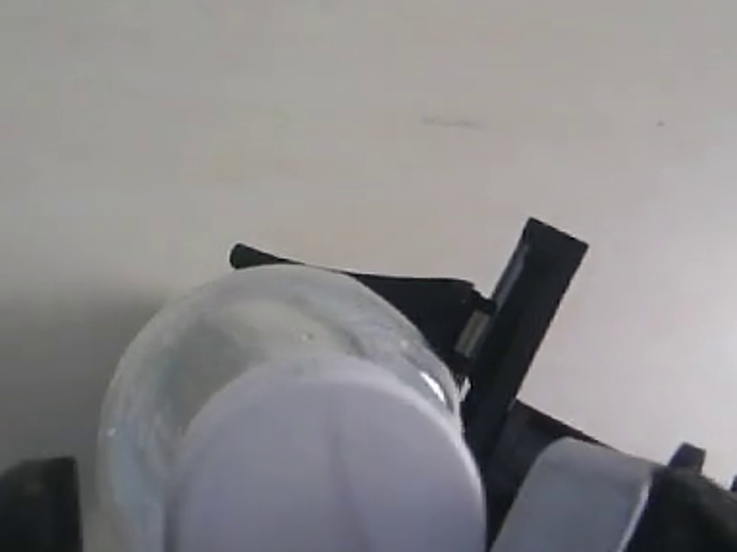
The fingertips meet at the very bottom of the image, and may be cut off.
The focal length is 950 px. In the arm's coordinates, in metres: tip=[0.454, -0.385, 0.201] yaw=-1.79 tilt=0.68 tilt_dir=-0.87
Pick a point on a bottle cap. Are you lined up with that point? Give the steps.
Bottle cap: at (325, 527)
Going straight down, the gripper lands at: (375, 534)
Gap right in the image ≈ -0.006 m
Gap up in the image ≈ 0.001 m
Image right, in the arm's axes = (cos(yaw), sin(yaw)) = (cos(-1.79), sin(-1.79)) = (-0.217, -0.976)
Image up, in the arm's axes = (-sin(yaw), cos(yaw)) = (0.976, -0.217)
Move = gap right × image right + gap up × image up = -0.006 × (-0.217, -0.976) + 0.001 × (0.976, -0.217) = (0.002, 0.006) m
Target = tip + move = (0.454, -0.385) + (0.002, 0.006) = (0.456, -0.379) m
Distance to move = √(0.002² + 0.006²) = 0.006 m
Lined up (within 0.02 m)? 0.006 < 0.02, so yes
